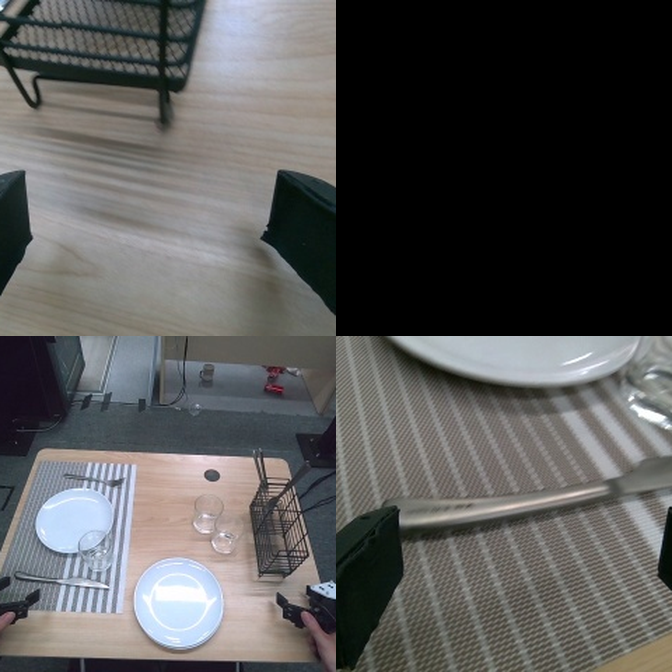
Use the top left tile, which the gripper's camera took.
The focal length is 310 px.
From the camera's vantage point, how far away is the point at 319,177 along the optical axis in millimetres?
128

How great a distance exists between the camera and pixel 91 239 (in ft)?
0.36

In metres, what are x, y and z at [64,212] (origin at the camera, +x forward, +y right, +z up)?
(0.115, -0.040, -0.017)

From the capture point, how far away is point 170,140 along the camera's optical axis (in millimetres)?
134

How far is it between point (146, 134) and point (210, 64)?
5.4 centimetres

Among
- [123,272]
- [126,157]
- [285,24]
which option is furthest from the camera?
[285,24]

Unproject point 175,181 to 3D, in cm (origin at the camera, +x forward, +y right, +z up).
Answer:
(12.4, 0.3, -0.5)

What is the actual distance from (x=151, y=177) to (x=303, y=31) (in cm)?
12.0

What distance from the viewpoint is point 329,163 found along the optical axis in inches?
5.15

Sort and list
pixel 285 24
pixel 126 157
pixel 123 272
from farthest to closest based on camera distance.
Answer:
1. pixel 285 24
2. pixel 126 157
3. pixel 123 272

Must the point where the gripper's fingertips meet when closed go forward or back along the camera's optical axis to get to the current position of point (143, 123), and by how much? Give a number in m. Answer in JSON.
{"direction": "forward", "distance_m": 0.026}

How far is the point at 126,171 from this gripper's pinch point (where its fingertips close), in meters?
0.02

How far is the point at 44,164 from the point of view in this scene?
126mm

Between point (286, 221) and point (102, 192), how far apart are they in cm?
6.6

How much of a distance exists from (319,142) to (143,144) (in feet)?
0.24

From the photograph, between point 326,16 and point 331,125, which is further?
point 326,16

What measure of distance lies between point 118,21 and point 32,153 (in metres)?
0.10

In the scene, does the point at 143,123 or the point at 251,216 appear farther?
the point at 143,123

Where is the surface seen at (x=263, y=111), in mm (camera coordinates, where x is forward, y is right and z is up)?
(144, 42, 25)

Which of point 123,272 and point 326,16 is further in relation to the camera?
point 326,16

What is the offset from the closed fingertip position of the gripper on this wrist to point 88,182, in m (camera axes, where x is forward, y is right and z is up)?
(0.010, -0.025, 0.000)

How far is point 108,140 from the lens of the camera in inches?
5.23

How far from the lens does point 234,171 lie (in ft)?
0.42

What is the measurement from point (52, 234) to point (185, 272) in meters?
0.05

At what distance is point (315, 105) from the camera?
147 mm

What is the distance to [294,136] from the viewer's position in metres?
0.14

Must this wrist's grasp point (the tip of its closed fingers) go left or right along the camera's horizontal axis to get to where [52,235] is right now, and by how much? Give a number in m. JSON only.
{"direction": "left", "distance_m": 0.036}
